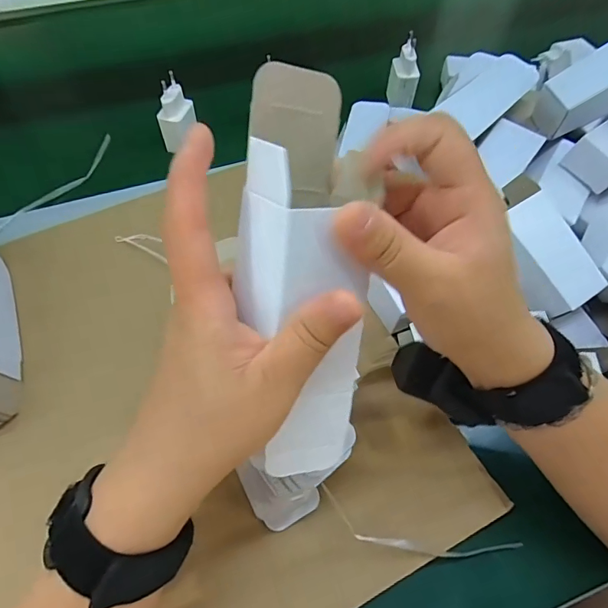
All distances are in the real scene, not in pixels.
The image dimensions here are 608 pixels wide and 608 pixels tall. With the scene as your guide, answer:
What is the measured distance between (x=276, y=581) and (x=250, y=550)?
2.4 centimetres

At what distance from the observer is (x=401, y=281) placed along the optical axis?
17.4 centimetres

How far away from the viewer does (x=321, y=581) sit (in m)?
0.289

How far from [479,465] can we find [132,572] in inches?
9.32

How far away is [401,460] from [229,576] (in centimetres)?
13.7

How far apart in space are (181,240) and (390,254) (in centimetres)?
7.8

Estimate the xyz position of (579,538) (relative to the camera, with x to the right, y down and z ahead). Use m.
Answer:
(0.174, 0.148, 0.283)

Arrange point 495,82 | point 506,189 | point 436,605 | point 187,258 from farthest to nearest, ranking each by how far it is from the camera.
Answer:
point 495,82 > point 506,189 > point 436,605 > point 187,258

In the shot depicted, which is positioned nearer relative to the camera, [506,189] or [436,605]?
[436,605]

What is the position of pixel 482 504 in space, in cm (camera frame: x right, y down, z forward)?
(12.0, 13.5, 30.1)

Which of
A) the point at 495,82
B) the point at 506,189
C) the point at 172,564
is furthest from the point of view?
the point at 495,82

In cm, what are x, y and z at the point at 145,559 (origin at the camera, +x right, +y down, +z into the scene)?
(-6.4, 10.2, 17.9)

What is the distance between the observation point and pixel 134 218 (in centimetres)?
46.7

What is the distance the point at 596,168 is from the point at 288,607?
1.320 ft

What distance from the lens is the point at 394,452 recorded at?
1.058 feet

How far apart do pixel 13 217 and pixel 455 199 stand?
43.1 cm

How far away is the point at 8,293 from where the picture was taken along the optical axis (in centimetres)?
37.9

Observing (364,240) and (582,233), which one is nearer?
(364,240)

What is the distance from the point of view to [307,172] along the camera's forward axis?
18.9 centimetres

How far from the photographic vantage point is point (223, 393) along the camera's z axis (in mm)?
172

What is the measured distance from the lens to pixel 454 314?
180mm

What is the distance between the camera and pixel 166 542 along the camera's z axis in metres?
0.184

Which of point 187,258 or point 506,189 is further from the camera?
point 506,189
